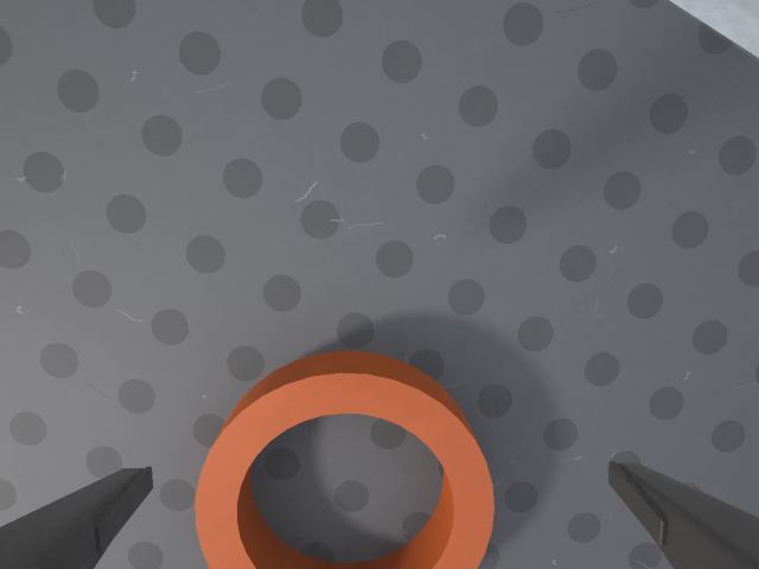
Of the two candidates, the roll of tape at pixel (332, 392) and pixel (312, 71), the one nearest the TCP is the roll of tape.
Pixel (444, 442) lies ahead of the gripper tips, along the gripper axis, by 5.7 cm.
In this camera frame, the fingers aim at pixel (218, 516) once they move down.
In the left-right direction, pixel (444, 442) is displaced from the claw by 2.2 cm to the right.
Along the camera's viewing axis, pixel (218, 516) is 18.7 cm out.
